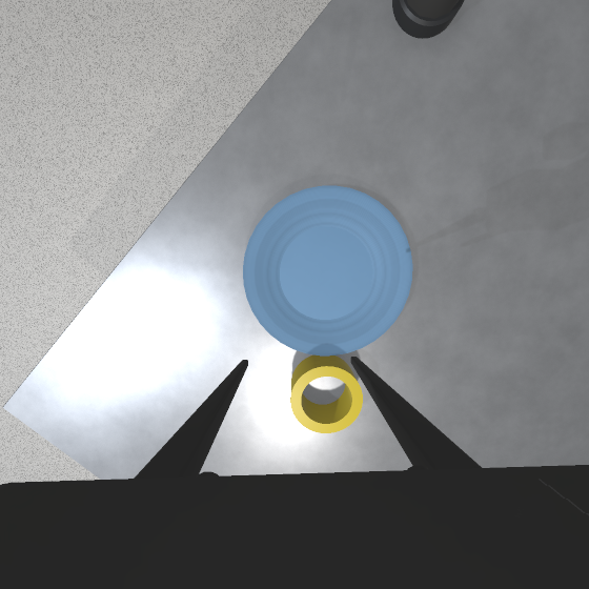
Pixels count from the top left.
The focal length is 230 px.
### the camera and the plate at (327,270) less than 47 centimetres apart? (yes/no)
yes

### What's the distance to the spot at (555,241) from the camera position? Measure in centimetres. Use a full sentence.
The range from the camera to the spot at (555,241) is 35.9 centimetres.

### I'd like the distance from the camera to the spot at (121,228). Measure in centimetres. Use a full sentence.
The spot at (121,228) has a depth from the camera of 97.3 centimetres.

